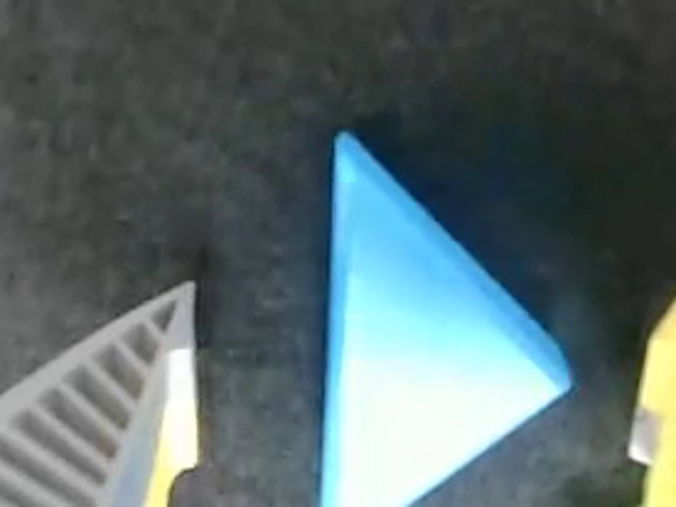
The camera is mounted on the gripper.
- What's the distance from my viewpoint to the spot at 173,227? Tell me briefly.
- Estimated at 11.3 centimeters.
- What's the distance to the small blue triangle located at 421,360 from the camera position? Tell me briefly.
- Somewhere near 11.1 centimeters.
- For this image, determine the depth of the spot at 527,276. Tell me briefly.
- That's 11.5 centimeters.
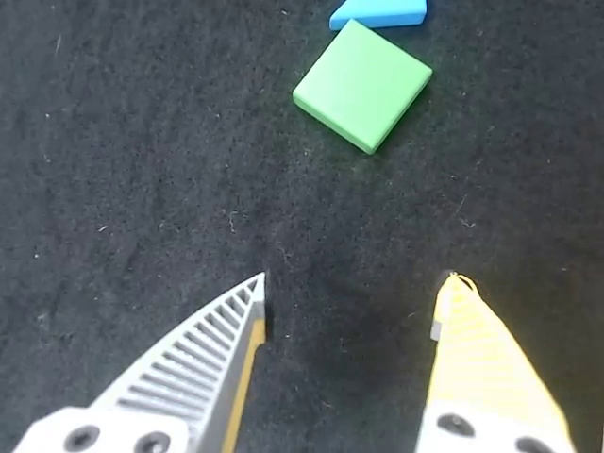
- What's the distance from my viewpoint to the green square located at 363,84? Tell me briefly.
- Estimated at 15.1 centimeters.
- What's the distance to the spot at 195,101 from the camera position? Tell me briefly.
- Somewhere near 16.5 centimeters.
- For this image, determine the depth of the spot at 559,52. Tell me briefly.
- That's 15.2 centimeters.
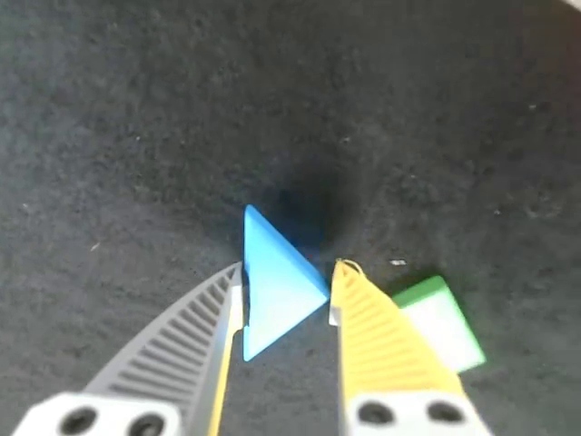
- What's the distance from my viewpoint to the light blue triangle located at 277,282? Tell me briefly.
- Estimated at 11.3 centimeters.
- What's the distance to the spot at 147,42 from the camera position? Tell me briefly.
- Somewhere near 10.2 centimeters.
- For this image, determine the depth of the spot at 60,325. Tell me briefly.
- That's 13.8 centimeters.
